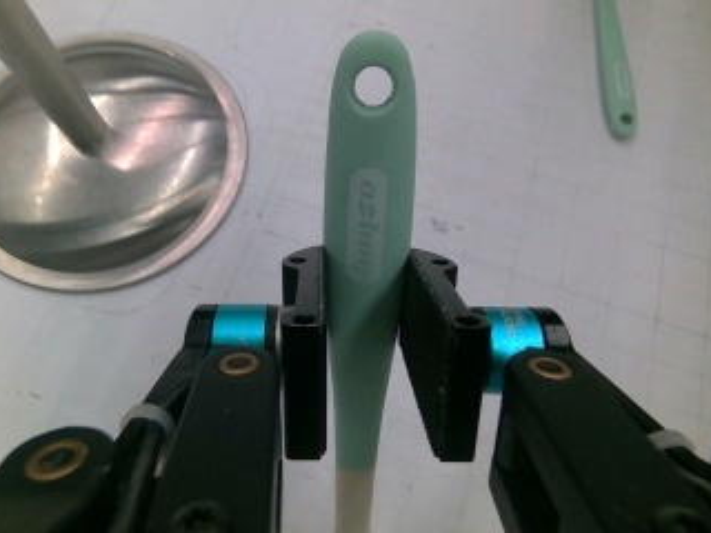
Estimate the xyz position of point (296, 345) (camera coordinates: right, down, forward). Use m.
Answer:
(-0.009, 0.012, 0.071)

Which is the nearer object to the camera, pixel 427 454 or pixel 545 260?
pixel 427 454

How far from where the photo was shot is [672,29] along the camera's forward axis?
0.302 meters

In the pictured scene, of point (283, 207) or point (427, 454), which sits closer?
point (427, 454)

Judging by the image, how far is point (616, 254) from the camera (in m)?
0.250

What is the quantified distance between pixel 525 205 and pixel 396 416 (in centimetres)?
12.5

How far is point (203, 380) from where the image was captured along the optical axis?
61mm

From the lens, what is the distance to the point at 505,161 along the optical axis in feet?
0.851

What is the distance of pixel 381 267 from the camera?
93 millimetres

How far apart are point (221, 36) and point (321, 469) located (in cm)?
23.2

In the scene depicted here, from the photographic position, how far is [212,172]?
233 mm

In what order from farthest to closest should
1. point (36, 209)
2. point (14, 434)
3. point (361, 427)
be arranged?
point (36, 209)
point (14, 434)
point (361, 427)

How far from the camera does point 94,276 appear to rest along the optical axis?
21.0cm

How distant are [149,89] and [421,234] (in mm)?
158

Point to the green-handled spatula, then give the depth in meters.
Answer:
[363, 236], 0.090 meters

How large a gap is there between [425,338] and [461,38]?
25.0 centimetres

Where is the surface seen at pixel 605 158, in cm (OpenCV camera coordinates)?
(13.3, -5.8, 26.7)

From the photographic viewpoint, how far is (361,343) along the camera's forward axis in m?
0.099
